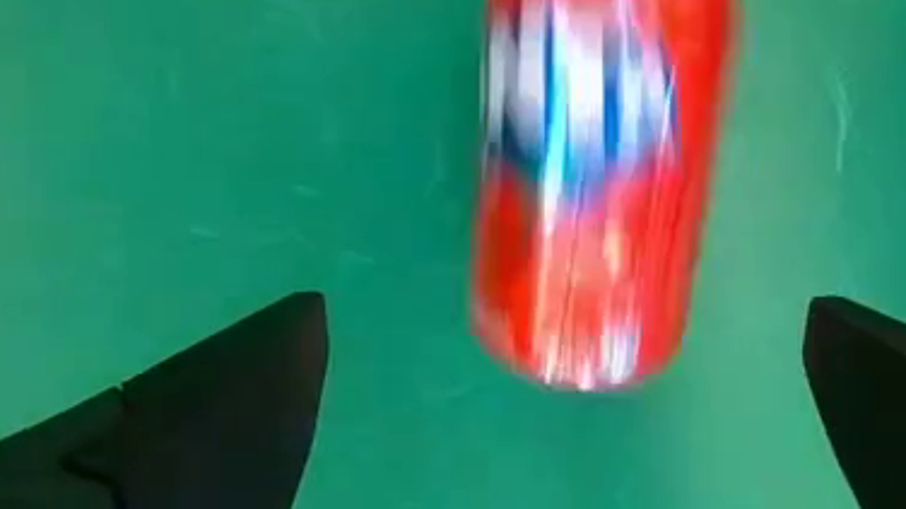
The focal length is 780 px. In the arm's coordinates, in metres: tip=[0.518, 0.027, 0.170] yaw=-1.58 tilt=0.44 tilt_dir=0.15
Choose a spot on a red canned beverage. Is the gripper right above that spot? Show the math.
Red canned beverage: at (598, 141)
Going straight down, the gripper lands at: (564, 278)
Error right in the picture: about 0.007 m
Error up in the picture: about 0.033 m
Picture right, in the arm's axes = (cos(yaw), sin(yaw)) = (cos(-1.58), sin(-1.58)) = (-0.009, -1.000)
Picture up, in the arm's axes = (-sin(yaw), cos(yaw)) = (1.000, -0.009)
Move = error right * picture right + error up * picture up = 0.007 * (-0.009, -1.000) + 0.033 * (1.000, -0.009) = (0.033, -0.007) m
New position = tip + move = (0.518, 0.027) + (0.033, -0.007) = (0.551, 0.020) m
Distance to move = sqrt(0.033^2 + (-0.007)^2) = 0.034 m
Lined up (within 0.02 m)? 0.034 >= 0.02, so no
